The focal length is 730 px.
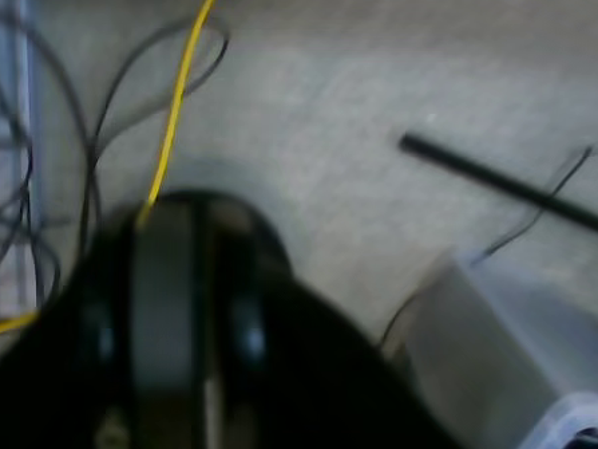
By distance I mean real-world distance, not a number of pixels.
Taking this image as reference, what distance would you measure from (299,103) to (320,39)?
0.061 meters

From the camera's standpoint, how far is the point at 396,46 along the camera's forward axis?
28.25 inches

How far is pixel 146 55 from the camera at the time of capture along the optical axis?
2.266 feet

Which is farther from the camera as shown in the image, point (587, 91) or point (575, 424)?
point (587, 91)

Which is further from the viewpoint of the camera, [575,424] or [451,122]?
[451,122]

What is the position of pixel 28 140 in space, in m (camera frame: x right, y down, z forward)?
(-0.263, -0.082, 0.693)

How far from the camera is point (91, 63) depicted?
68.6cm

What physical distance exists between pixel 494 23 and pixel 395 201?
0.604 feet

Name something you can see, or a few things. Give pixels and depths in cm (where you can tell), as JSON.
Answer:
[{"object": "white bin", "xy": [594, 405], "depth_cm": 56.0}, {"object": "yellow cable", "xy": [186, 63]}]

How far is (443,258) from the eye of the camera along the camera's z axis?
2.615 ft

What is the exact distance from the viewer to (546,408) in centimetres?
57.0

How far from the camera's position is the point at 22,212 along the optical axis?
2.332 feet

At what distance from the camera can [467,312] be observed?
723mm

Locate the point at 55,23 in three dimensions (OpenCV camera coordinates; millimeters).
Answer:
(-226, -184, 670)

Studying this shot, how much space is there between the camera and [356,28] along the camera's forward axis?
70.8 cm

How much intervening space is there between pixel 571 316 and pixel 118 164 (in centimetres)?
48.0

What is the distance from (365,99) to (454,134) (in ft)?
0.311
